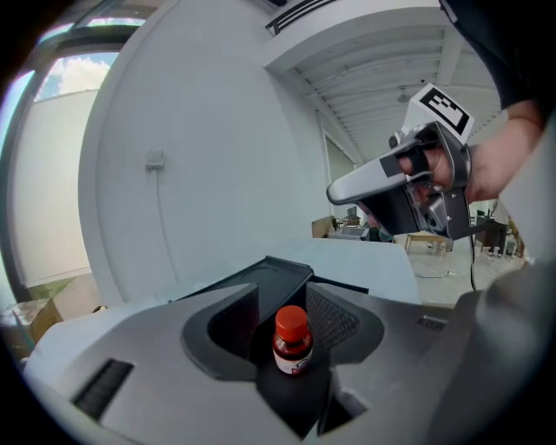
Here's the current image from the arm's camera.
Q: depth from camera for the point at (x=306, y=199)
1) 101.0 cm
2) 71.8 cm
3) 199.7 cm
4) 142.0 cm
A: 4
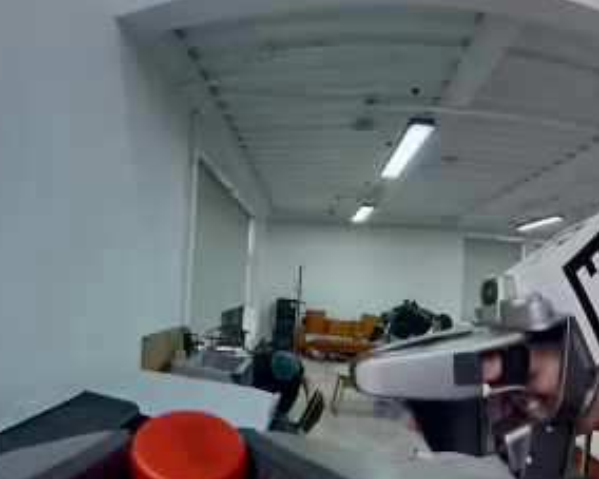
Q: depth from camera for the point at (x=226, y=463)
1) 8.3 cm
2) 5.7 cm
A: 1
